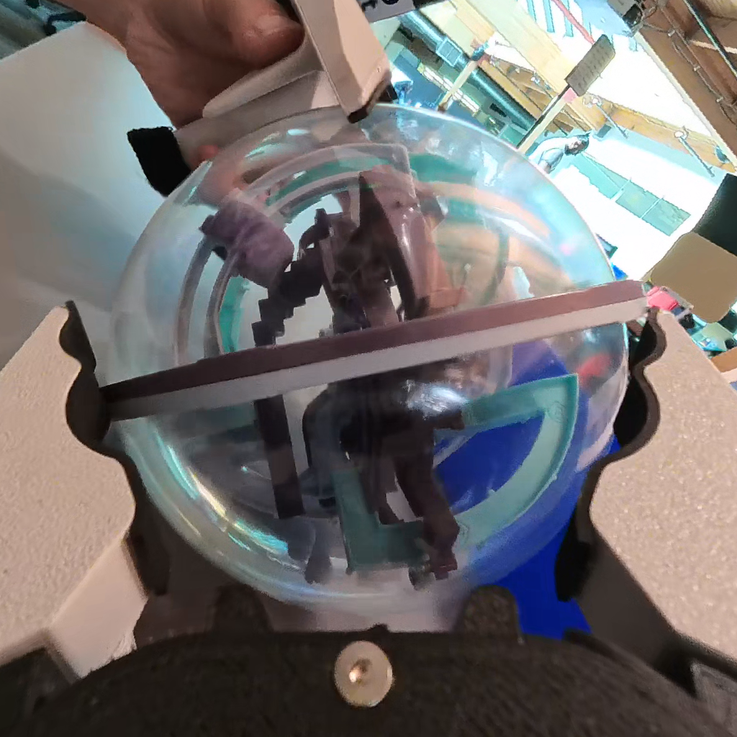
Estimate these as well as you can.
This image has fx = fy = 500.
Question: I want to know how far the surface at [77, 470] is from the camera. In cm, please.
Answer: 7.6cm

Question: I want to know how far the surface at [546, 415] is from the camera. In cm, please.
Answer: 11.0cm

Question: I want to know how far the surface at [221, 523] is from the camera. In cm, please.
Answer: 11.4cm

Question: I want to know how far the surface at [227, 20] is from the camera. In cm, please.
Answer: 18.4cm

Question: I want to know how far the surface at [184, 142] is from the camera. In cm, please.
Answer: 20.5cm

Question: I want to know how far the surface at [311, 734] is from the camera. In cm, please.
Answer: 4.9cm

